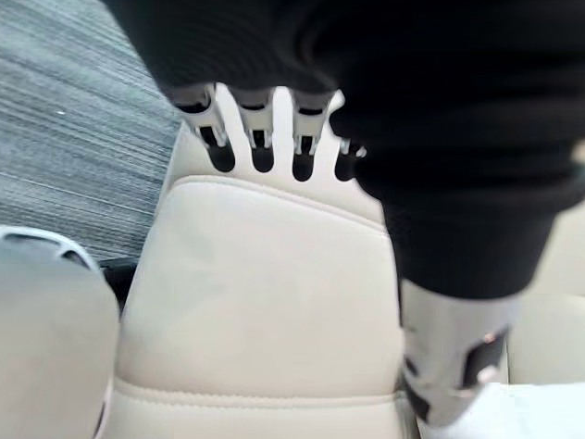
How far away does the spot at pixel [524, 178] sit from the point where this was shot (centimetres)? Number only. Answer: 4.8
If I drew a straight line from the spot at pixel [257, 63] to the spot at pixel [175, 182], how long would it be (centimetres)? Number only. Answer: 22.8
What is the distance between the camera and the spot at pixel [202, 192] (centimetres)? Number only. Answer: 25.5
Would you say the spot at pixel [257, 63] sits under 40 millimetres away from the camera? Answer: No.
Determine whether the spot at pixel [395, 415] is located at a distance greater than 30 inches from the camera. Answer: No.
